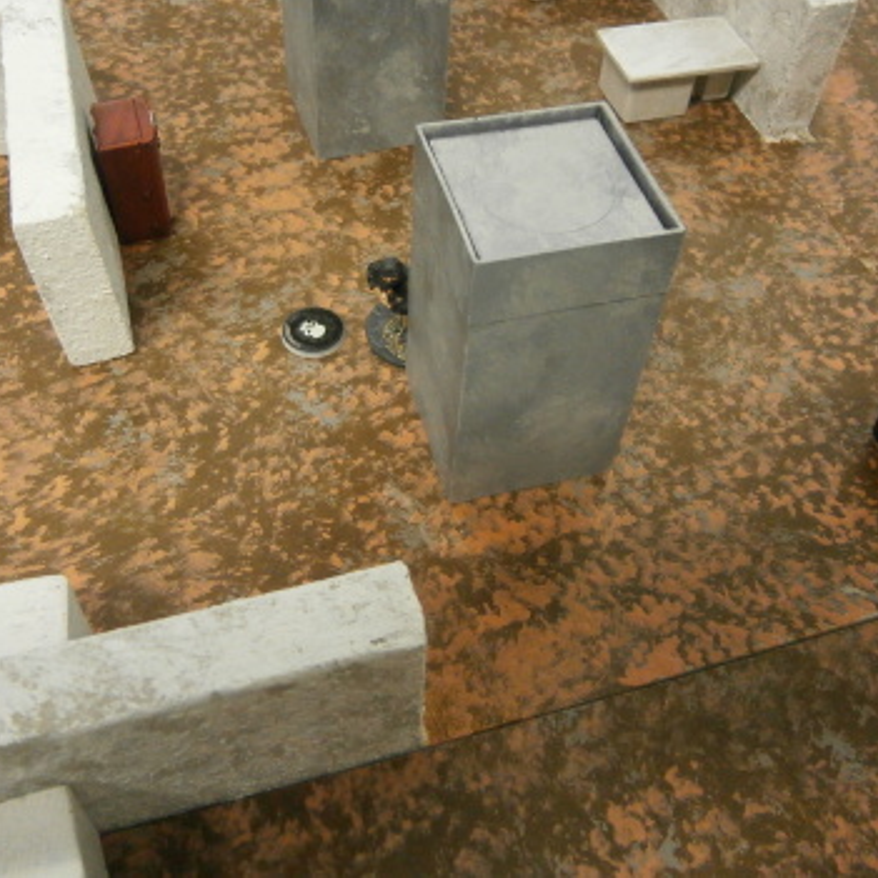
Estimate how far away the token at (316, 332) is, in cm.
48.5
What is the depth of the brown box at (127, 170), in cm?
51.4
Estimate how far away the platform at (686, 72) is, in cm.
61.9
